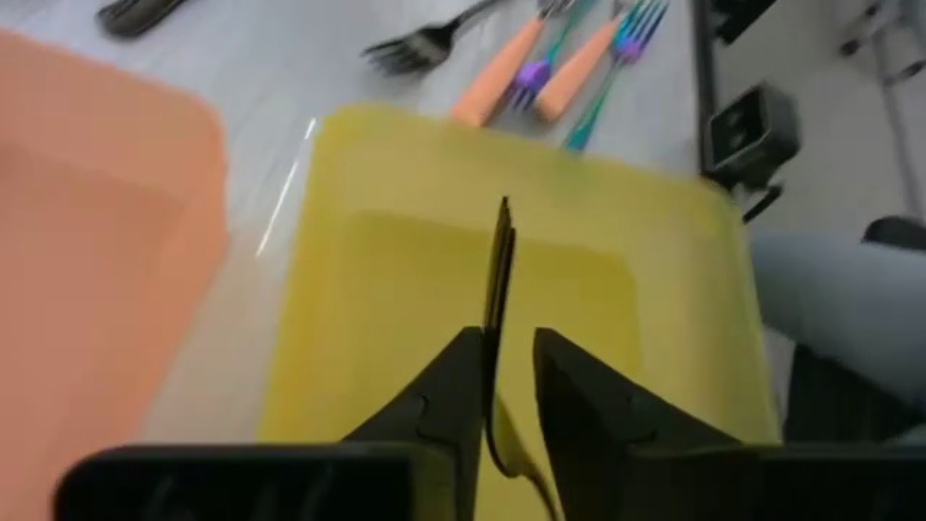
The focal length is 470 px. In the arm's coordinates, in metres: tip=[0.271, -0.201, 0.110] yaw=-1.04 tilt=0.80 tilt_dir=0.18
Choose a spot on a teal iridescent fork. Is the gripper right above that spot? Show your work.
Teal iridescent fork: pixel (631, 41)
Spot straight below the gripper: (405, 399)
Gap right in the picture ≈ 0.145 m
Gap up in the picture ≈ 0.249 m
Picture right, in the arm's axes = (cos(yaw), sin(yaw)) = (cos(-1.04), sin(-1.04)) = (0.506, -0.862)
Picture up, in the arm's axes = (-sin(yaw), cos(yaw)) = (0.862, 0.506)
Move = gap right · picture right + gap up · picture up = 0.145 · (0.506, -0.862) + 0.249 · (0.862, 0.506) = (0.288, 0.001) m
New position = tip + move = (0.271, -0.201) + (0.288, 0.001) = (0.559, -0.200) m
Length of the move = √(0.288² + 0.001²) = 0.288 m
Lined up (within 0.02 m)? 0.288 ≥ 0.02, so no
